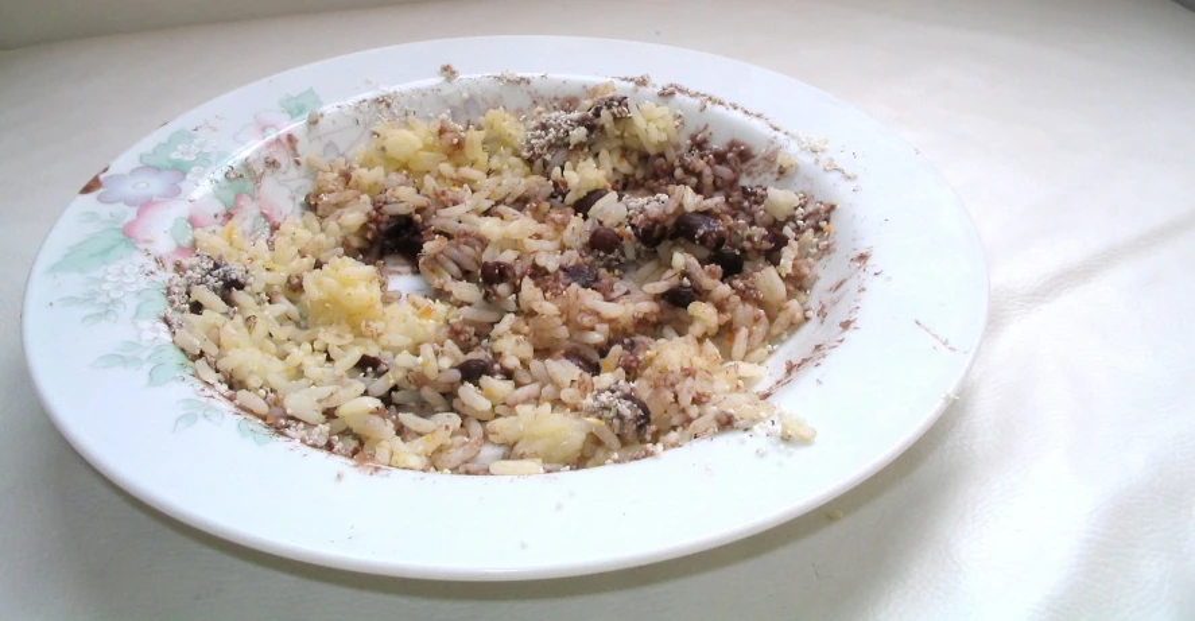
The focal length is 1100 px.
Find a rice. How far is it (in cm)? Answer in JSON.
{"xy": [523, 291], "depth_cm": 28.9}
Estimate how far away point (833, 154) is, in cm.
30.9
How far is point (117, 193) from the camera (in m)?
0.287
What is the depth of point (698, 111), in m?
0.332
